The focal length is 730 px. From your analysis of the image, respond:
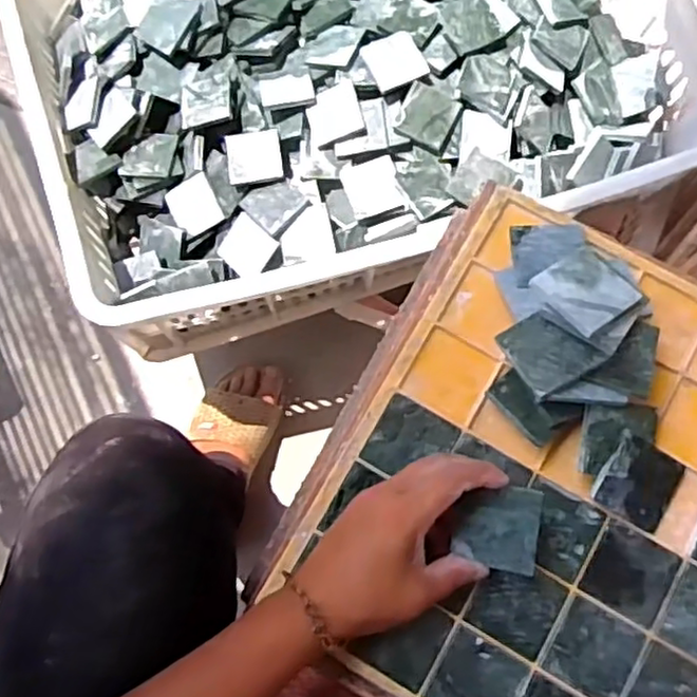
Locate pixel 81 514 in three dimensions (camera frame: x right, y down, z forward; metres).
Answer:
(-0.147, 0.091, 0.397)

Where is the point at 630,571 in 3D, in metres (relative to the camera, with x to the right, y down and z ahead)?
(0.174, 0.137, 0.453)

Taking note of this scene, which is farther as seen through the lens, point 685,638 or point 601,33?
point 601,33

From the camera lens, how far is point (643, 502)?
18.02 inches

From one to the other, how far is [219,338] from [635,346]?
417mm

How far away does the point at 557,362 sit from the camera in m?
0.442

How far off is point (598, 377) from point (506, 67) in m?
0.361

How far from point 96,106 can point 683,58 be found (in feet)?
1.774

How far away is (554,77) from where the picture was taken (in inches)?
26.94

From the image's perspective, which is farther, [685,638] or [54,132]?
[54,132]

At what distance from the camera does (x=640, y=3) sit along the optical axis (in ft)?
2.325

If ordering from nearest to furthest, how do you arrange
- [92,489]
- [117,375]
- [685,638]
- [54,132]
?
1. [92,489]
2. [685,638]
3. [54,132]
4. [117,375]

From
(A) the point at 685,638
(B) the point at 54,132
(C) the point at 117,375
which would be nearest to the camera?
(A) the point at 685,638

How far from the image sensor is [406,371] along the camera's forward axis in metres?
0.492

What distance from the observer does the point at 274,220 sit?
0.659 m

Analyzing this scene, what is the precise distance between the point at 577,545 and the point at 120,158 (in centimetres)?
50.5

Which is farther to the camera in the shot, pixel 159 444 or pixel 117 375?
pixel 117 375

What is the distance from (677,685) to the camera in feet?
1.441

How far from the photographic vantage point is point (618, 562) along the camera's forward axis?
45.6 cm

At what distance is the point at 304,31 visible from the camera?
70.7cm

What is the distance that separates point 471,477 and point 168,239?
401 mm

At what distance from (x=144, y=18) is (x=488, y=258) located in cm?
42.2

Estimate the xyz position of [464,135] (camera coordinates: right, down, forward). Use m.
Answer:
(0.107, -0.197, 0.672)
